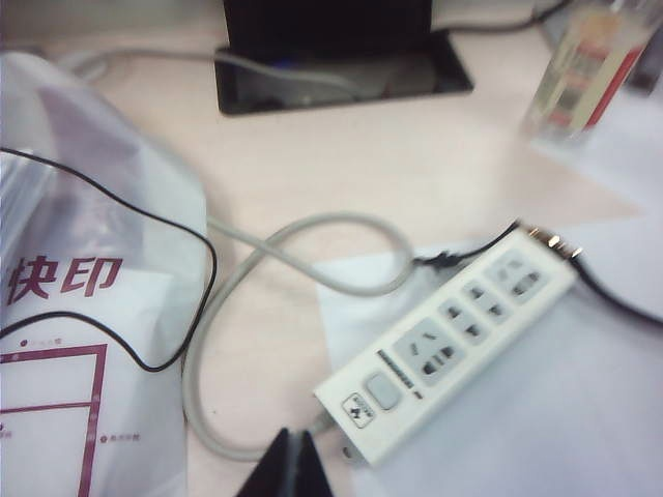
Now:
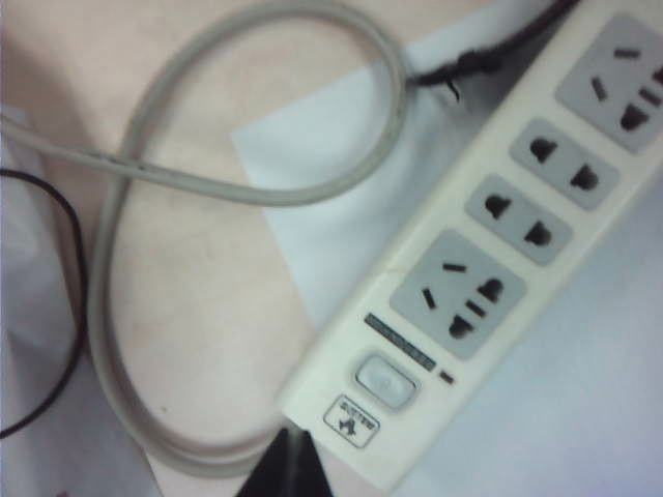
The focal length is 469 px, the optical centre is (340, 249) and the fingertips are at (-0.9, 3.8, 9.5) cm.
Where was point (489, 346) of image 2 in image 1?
[445, 380]
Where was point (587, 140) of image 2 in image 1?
[498, 293]
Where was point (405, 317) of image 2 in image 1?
[400, 356]
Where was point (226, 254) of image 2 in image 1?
[291, 323]
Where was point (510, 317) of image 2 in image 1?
[457, 367]
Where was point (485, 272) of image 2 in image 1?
[445, 342]
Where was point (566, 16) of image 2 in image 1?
[490, 247]
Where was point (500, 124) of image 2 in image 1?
[457, 278]
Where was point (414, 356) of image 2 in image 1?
[402, 378]
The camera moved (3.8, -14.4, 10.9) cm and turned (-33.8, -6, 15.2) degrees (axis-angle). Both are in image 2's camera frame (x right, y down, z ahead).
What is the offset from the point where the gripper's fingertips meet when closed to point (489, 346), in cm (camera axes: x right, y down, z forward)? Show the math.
Match in image 1: (445, 380)
Lens distortion: small
Corrected for the turn = (445, 380) rotated by (33.8, 6, -15.2) degrees = (497, 55)
Parallax in y = 55 − 346 = -291 px
Pixels from centre = 55 − 249 = -194 px
Depth = (focal length × move down − pixels from centre × move ahead) / parallax = (469 × (-14.4) − (-194) × 10.9) / (-291) = (-6753.6 − (-2114.6)) / (-291) = -4639 / (-291) = 15.9 cm
Right of the camera = (x − centre x) × depth / focal length = (489 − 340) × 15.9 / 469 = 5.1 cm
Down from the camera = (y − centre y) × depth / focal length = (346 − 249) × 15.9 / 469 = 3.3 cm
From the fingertips = (right, down, depth) − fingertips = (5.1, 3.3, 15.9) − (-0.9, 3.8, 9.5) = (6.0, -0.5, 6.4) cm
Would closing now pinch that exact spot? no
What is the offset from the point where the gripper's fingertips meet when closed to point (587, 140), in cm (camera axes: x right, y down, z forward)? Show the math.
Match in image 1: (498, 293)
Lens distortion: small
Corrected for the turn = (498, 293) rotated by (33.8, 6, -15.2) degrees = (553, -72)
Parallax in y = -72 − 140 = -212 px
Pixels from centre = -72 − 249 = -321 px
Depth = (focal length × move down − pixels from centre × move ahead) / parallax = (469 × (-14.4) − (-321) × 10.9) / (-212) = (-6753.6 − (-3498.9)) / (-212) = -3254.7 / (-212) = 15.4 cm
Right of the camera = (x − centre x) × depth / focal length = (587 − 340) × 15.4 / 469 = 8.1 cm
Down from the camera = (y − centre y) × depth / focal length = (140 − 249) × 15.4 / 469 = -3.6 cm
From the fingertips = (right, down, depth) − fingertips = (8.1, -3.6, 15.4) − (-0.9, 3.8, 9.5) = (9.0, -7.4, 5.9) cm
Would closing now pinch that exact spot? no
